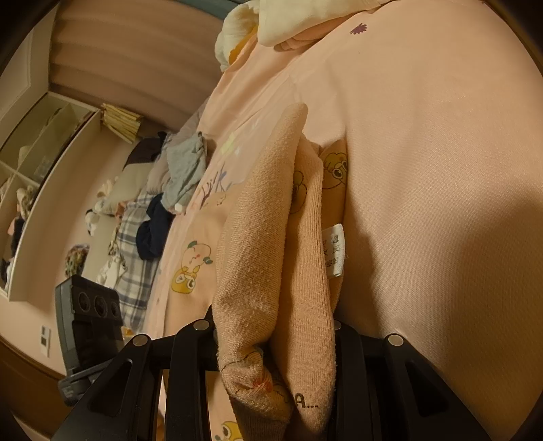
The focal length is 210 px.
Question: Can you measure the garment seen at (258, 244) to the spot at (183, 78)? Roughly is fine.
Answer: 1.55m.

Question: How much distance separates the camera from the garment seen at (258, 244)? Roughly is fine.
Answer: 0.07m.

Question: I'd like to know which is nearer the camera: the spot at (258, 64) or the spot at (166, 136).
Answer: The spot at (258, 64).

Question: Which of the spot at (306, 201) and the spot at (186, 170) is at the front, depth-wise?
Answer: The spot at (306, 201).

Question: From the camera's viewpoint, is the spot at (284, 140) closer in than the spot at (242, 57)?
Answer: Yes.

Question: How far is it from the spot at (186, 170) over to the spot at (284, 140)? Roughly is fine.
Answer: 0.61m.

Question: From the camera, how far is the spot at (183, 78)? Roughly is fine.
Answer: 1.05m.

